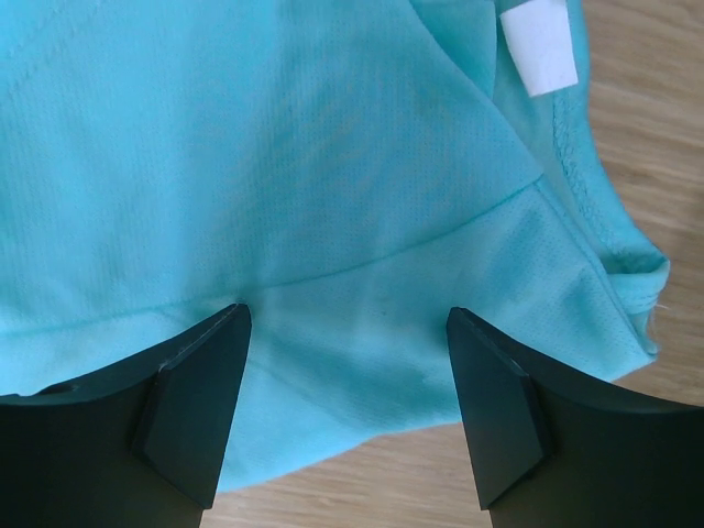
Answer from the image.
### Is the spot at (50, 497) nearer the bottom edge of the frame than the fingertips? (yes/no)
Yes

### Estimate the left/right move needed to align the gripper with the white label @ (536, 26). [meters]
Right 0.058 m

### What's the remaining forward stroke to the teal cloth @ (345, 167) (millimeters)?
33 mm

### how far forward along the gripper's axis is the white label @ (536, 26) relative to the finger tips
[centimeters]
5.6 cm

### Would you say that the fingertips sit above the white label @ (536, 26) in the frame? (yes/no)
No

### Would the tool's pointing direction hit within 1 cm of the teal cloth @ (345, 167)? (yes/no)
No

